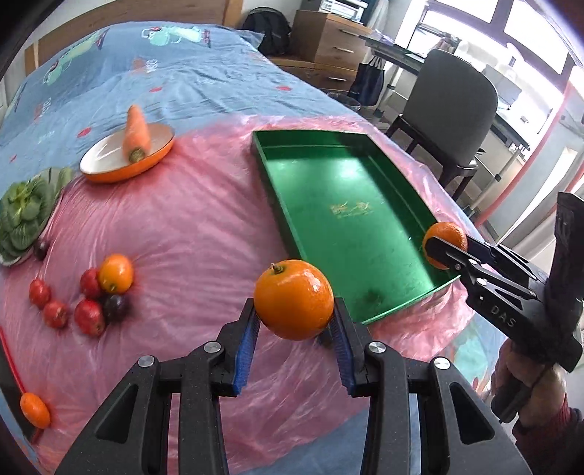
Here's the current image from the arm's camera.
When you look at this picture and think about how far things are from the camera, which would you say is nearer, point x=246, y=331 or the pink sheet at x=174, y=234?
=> point x=246, y=331
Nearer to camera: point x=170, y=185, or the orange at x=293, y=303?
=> the orange at x=293, y=303
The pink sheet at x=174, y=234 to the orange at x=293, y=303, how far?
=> 17.4 centimetres
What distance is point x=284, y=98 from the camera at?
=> 49.0 centimetres
